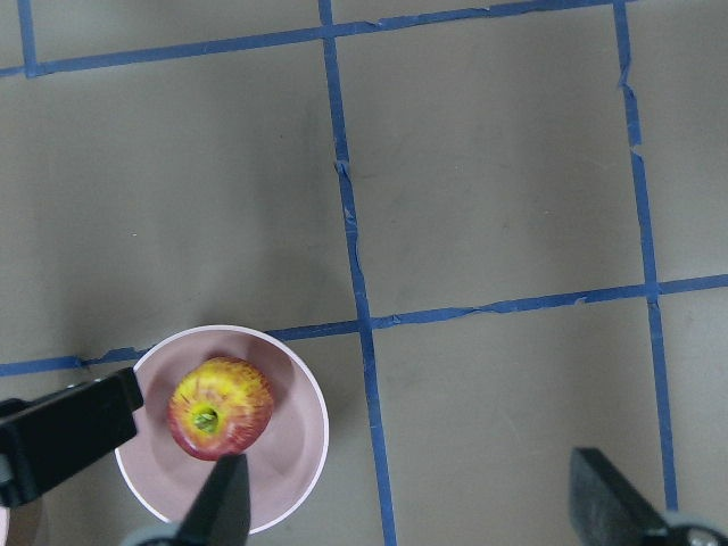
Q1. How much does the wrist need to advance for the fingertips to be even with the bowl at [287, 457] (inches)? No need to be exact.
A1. 10 inches

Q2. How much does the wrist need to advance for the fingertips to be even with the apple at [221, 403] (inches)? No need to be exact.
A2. 8 inches

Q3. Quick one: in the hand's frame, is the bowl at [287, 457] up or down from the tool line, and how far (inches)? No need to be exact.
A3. 5 inches down

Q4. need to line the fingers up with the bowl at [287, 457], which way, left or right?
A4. left

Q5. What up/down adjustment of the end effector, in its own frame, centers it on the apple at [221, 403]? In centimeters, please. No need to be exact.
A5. 5 centimeters down

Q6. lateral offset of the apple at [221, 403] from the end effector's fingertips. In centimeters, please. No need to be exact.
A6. 11 centimeters left

